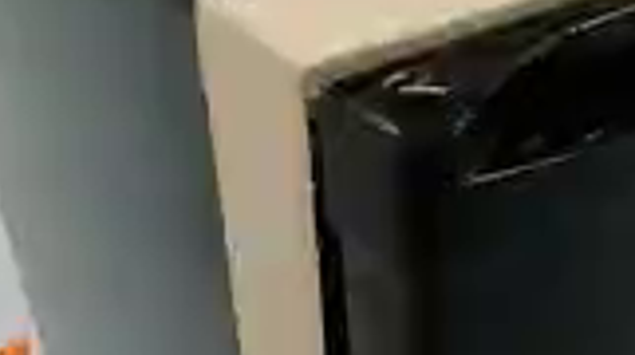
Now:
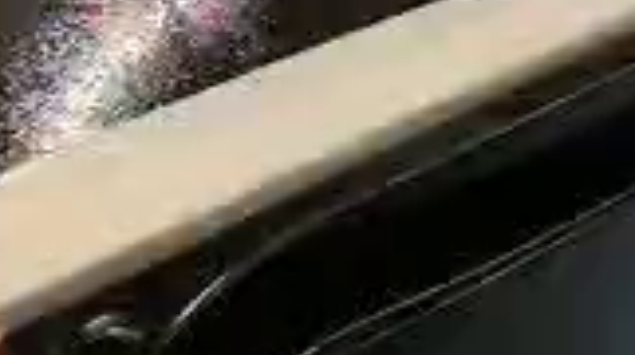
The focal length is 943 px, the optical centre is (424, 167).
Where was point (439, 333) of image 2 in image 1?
out of view
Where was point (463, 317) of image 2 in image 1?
out of view
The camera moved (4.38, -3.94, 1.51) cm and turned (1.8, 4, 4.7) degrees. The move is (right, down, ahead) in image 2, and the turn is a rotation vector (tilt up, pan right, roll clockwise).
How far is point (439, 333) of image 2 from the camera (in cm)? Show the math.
Same point in image 1: out of view, so can't triangulate
Estimated depth ≈ 21.4 cm
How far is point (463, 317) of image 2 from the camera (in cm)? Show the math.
Same point in image 1: out of view, so can't triangulate
Estimated depth ≈ 21.9 cm
